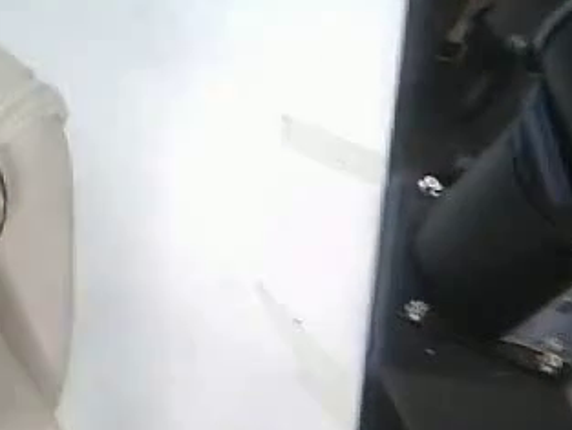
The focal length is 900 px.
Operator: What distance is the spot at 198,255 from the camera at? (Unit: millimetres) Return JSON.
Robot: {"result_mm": 341}
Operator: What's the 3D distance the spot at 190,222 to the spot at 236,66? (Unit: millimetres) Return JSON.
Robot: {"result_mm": 94}
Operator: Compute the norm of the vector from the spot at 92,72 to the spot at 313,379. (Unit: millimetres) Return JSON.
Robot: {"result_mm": 157}
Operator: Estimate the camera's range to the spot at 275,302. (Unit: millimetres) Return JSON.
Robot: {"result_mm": 340}
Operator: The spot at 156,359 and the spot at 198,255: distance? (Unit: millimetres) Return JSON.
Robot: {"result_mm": 48}
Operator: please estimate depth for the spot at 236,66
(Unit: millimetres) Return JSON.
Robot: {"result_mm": 412}
